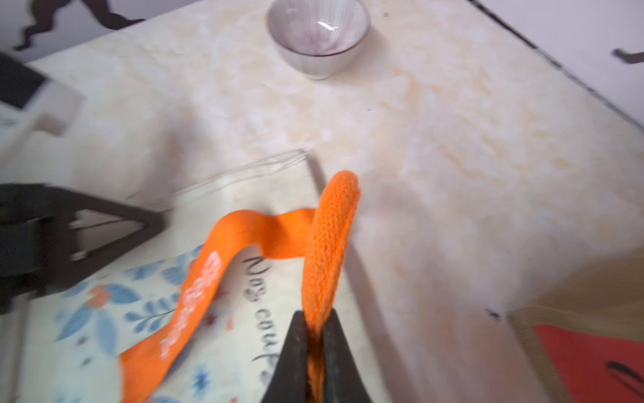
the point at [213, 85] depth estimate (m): 0.294
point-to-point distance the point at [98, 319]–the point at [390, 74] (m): 0.390
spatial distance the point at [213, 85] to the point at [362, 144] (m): 0.204
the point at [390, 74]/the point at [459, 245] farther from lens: point at [390, 74]
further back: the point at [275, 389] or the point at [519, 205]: point at [519, 205]
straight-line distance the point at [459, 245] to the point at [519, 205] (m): 0.082
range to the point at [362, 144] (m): 0.269
